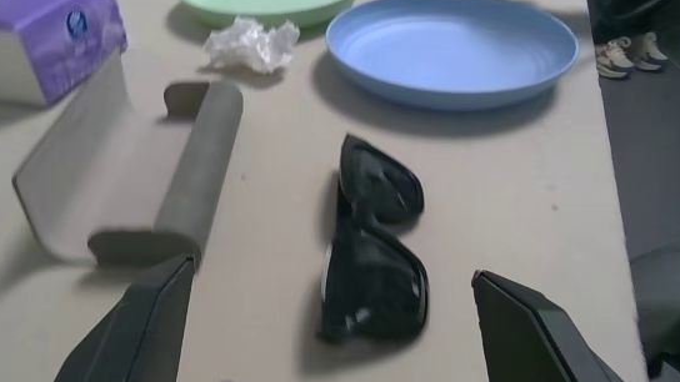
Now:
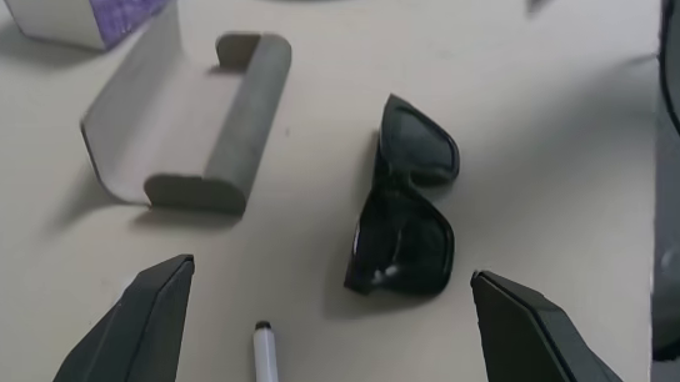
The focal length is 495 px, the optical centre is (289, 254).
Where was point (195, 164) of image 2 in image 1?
[145, 216]
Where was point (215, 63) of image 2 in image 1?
[163, 112]
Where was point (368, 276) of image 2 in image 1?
[338, 322]
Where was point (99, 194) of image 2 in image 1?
[38, 256]
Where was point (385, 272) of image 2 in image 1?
[356, 317]
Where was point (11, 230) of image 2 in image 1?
out of view
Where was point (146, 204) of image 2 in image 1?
[92, 263]
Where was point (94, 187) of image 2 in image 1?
[32, 249]
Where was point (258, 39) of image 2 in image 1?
[207, 86]
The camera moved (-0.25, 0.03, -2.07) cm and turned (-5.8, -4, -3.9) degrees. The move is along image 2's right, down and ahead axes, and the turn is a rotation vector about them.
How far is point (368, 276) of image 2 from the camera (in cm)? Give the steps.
Match in image 1: (338, 322)
Lens distortion: small
With the camera's turn undone = (338, 322) rotated by (5.8, 4, 3.9) degrees = (370, 276)
Disparity in x = 370 − 368 = 2 px, too small to triangulate
Estimated depth ≈ 23.9 cm
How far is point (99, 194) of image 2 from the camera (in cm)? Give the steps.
Match in image 1: (38, 256)
Lens distortion: small
With the camera's turn undone = (38, 256) rotated by (5.8, 4, 3.9) degrees = (81, 191)
Disparity in x = 81 − 99 = -18 px
Pixels from centre = 81 − 289 = -208 px
Depth = (focal length × move right − pixels from centre × move ahead) / disparity = (495 × (-0.25) − (-208) × (-2.07)) / (-18) = (-123.75 − 430.56) / (-18) = -554.31 / (-18) = 30.8 cm
